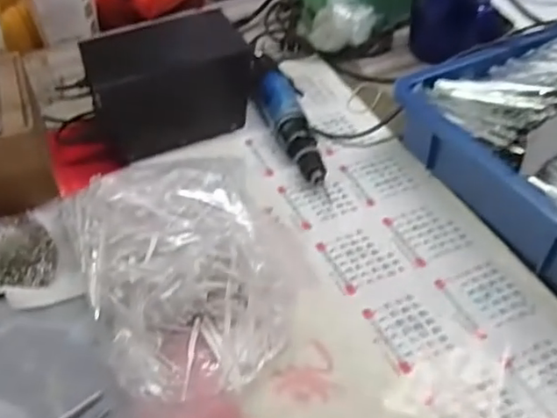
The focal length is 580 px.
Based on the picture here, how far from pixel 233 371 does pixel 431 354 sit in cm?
15.4

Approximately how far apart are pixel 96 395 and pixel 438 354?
266 millimetres

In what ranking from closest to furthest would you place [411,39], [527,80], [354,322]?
1. [354,322]
2. [527,80]
3. [411,39]

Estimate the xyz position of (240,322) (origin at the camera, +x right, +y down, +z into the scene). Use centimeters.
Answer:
(-3.0, 9.1, 46.4)

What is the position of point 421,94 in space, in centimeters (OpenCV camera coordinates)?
(14.2, -11.4, 58.5)

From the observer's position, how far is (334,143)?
2.080 feet

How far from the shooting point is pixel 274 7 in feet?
2.607

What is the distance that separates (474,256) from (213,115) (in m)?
0.302

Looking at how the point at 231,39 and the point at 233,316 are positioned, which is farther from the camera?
the point at 231,39

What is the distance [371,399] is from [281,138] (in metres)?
0.290

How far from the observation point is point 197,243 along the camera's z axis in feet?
1.486

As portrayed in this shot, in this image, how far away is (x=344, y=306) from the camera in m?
0.487

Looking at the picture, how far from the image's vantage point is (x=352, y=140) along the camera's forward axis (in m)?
0.643

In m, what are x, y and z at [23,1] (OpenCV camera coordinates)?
(-0.361, -0.294, 0.801)

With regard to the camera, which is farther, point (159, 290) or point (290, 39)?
point (290, 39)

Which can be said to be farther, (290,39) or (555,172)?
(290,39)

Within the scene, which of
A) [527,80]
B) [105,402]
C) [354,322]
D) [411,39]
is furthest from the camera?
[411,39]

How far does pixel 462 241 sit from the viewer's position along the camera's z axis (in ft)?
1.780

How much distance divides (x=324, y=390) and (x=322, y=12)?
0.474 meters

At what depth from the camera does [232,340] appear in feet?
1.498

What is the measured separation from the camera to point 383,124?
639 mm

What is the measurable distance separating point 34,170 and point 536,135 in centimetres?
44.0

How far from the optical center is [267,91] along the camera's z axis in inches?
25.35
